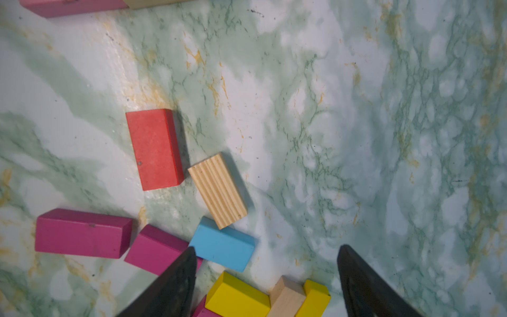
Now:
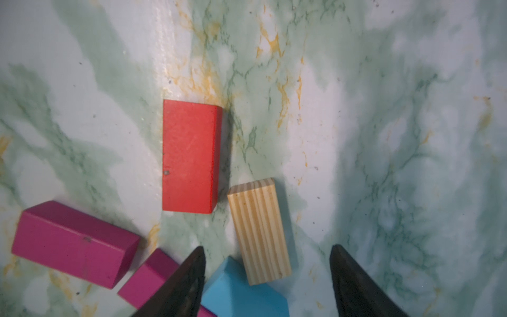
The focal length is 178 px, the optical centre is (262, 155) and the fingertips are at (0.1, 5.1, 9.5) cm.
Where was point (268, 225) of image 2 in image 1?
[223, 184]
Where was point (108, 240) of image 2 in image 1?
[108, 223]
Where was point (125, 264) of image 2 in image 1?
[125, 239]
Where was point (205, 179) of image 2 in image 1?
[169, 161]
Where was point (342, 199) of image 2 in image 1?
[274, 155]
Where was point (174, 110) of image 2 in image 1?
[135, 118]
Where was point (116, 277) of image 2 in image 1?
[120, 248]
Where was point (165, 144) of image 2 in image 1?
[134, 143]
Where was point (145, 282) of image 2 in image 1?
[144, 247]
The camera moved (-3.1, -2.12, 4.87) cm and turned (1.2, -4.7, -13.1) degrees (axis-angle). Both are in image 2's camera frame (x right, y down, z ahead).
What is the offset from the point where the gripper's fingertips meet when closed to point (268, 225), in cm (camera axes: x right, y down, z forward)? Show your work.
In image 1: (223, 184)
Lens distortion: small
Without the rotation = (223, 184) rotated by (-1.2, 4.7, 13.1) degrees = (232, 179)
Shift in y = 179 - 225 = -46 px
Pixels from centre = 179 - 155 = 24 px
Depth = (focal length * move down - pixels from centre * move ahead) / shift = (178 * (-2.12) - 24 * 4.87) / (-46) = (-377.36 - 116.88) / (-46) = -494.24 / (-46) = 10.7 cm
Right of the camera ≈ 0.4 cm
Down from the camera ≈ 4.0 cm
Offset = (right, down, depth) - fingertips = (0.4, 4.0, 10.7) - (0.1, 5.1, 9.5) = (0.3, -1.1, 1.2) cm
Is that point where the fingertips would close? no
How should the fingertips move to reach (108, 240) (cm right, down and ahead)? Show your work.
In image 1: (108, 223)
Lens distortion: small
Without the rotation = (108, 223) rotated by (-1.2, 4.7, 13.1) degrees = (120, 190)
Shift in y = 190 - 240 = -50 px
Pixels from centre = 190 - 155 = 35 px
Depth = (focal length * move down - pixels from centre * move ahead) / shift = (178 * (-2.12) - 35 * 4.87) / (-50) = (-377.36 - 170.45) / (-50) = -547.81 / (-50) = 11.0 cm
Right of the camera ≈ -9.7 cm
Down from the camera ≈ 4.9 cm
Offset = (right, down, depth) - fingertips = (-9.7, 4.9, 11.0) - (0.1, 5.1, 9.5) = (-9.8, -0.2, 1.5) cm
Is that point where the fingertips would close? no
